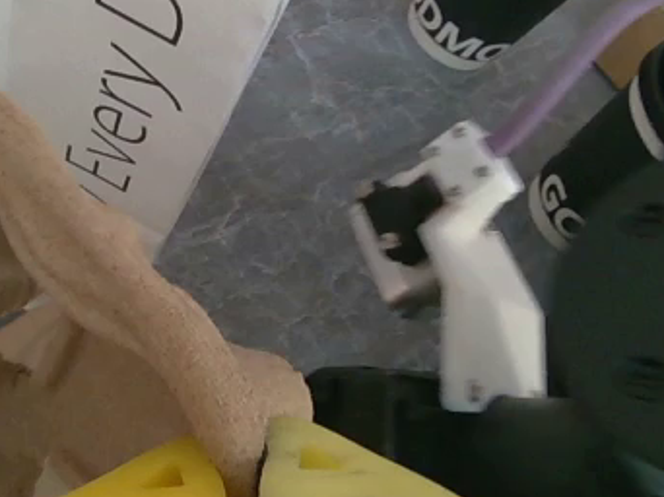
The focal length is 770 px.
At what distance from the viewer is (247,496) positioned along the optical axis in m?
0.077

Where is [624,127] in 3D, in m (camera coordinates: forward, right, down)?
(0.370, 0.135, -0.057)

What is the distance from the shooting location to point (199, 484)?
0.077 m

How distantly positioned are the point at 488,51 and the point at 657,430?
37.4cm

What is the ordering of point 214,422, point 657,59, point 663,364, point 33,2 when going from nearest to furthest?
point 214,422 < point 663,364 < point 33,2 < point 657,59

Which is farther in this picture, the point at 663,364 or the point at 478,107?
the point at 478,107

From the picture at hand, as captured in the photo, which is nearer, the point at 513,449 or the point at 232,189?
the point at 513,449

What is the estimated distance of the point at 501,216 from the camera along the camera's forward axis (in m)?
0.434

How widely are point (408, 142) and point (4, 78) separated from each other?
0.288 m

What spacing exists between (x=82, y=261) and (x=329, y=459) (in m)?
0.036

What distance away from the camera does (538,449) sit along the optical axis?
188 mm

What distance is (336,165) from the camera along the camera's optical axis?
1.315ft

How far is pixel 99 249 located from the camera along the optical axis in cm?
8.7

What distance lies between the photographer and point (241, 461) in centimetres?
8.1

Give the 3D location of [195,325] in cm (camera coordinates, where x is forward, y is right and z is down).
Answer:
(8.5, -1.5, 0.9)

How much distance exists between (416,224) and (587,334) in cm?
10.4

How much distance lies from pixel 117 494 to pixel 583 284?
80 millimetres

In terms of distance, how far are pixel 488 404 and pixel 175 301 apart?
0.137 meters

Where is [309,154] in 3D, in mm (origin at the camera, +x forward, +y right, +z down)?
(397, -12, -49)

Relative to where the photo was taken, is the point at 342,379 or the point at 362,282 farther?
the point at 362,282

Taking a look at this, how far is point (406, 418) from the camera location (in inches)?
7.42

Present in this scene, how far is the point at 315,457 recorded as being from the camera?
3.33 inches

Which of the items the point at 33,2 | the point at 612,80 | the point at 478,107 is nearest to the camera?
the point at 33,2
